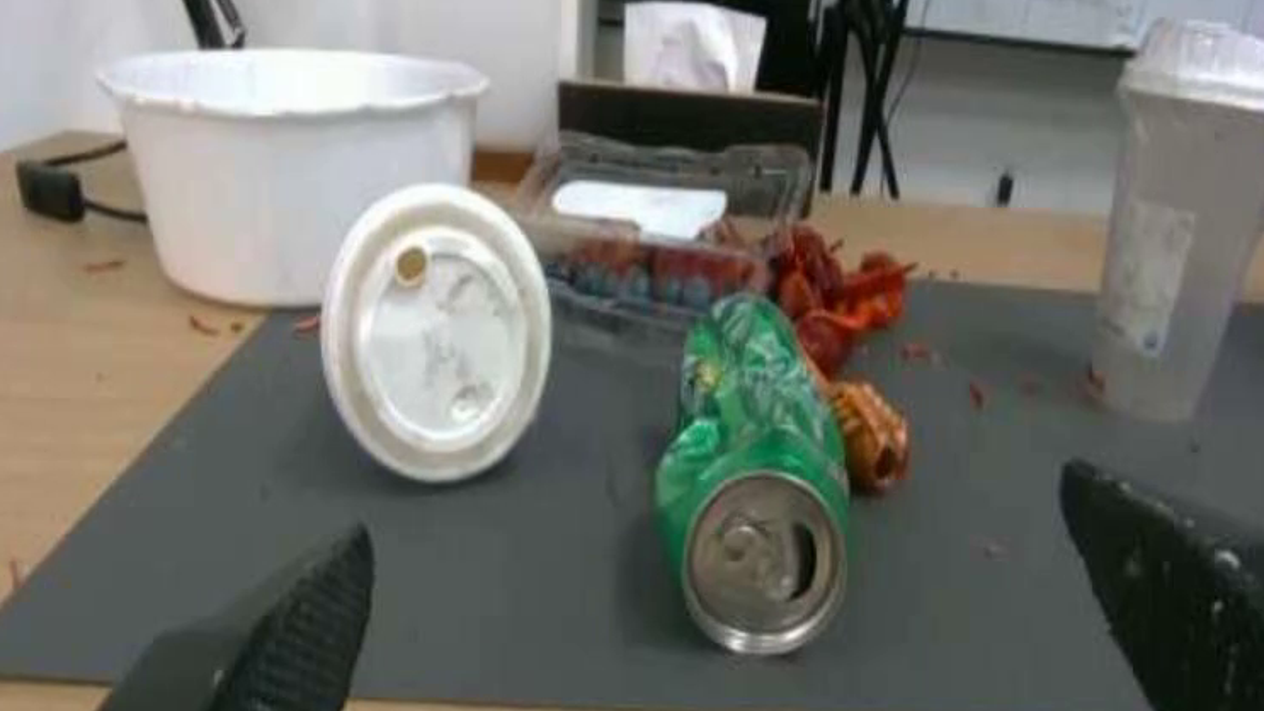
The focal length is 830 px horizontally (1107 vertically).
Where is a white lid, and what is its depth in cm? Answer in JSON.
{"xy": [434, 330], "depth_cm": 32.6}
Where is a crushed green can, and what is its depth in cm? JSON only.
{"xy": [754, 500], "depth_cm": 26.2}
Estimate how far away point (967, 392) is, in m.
0.468
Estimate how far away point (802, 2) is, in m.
2.549
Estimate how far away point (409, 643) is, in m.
0.273
